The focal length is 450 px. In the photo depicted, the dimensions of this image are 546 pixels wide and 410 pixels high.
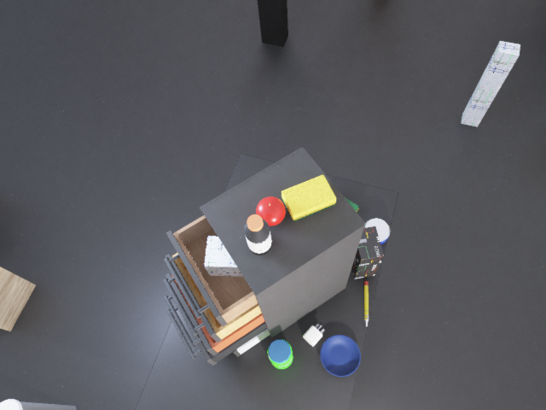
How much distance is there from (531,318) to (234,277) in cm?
163.1

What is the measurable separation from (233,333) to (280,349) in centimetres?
18.3

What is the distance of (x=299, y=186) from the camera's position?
972mm

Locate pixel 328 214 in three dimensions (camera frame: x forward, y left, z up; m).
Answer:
(0.973, -0.122, -0.022)

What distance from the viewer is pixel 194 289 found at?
3.428 ft

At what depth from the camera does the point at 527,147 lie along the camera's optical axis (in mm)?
2392

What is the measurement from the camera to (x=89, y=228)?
2.34 meters

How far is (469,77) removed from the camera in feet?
8.60

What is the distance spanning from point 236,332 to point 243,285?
15.7 centimetres

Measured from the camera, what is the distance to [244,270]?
3.048 feet

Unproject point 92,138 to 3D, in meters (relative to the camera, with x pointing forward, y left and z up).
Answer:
(2.597, 1.051, 0.385)

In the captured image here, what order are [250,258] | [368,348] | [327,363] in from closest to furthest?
1. [250,258]
2. [327,363]
3. [368,348]

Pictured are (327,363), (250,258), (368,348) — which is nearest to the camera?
(250,258)

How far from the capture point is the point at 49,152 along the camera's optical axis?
257.4cm

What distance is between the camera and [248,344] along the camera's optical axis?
1290 mm

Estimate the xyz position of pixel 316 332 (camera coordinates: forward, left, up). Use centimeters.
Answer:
(131.2, -12.9, -37.6)

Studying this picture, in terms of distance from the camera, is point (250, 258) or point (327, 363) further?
point (327, 363)

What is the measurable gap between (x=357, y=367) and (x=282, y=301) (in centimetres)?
37.8

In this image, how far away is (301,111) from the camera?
2.59m

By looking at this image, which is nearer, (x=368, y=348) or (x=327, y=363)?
(x=327, y=363)

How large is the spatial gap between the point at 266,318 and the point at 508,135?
1.97m

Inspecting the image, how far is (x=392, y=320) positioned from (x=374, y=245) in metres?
0.92
